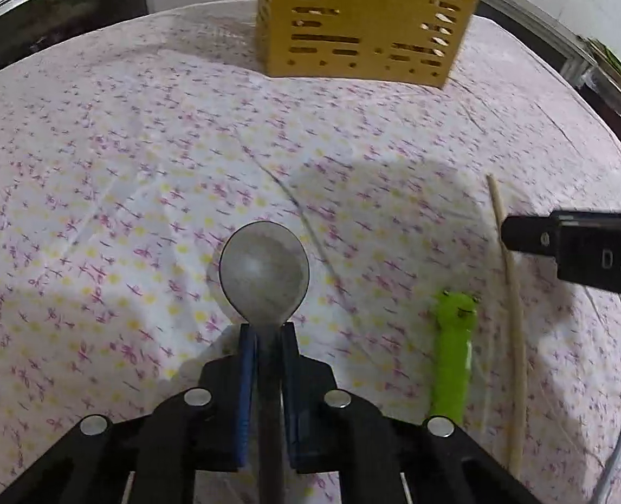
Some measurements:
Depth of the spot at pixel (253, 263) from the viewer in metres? 0.136
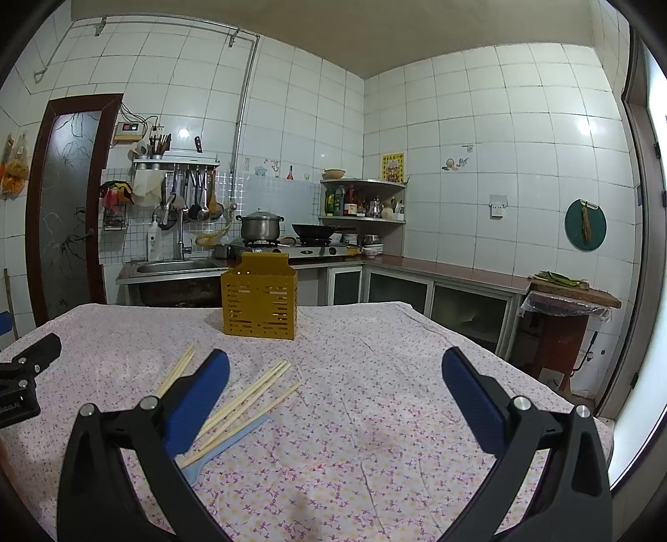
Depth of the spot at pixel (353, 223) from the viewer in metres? 2.398
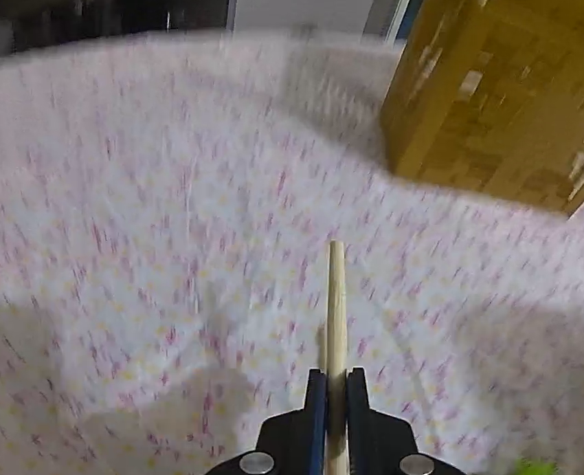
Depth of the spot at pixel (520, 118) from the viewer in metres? 0.214
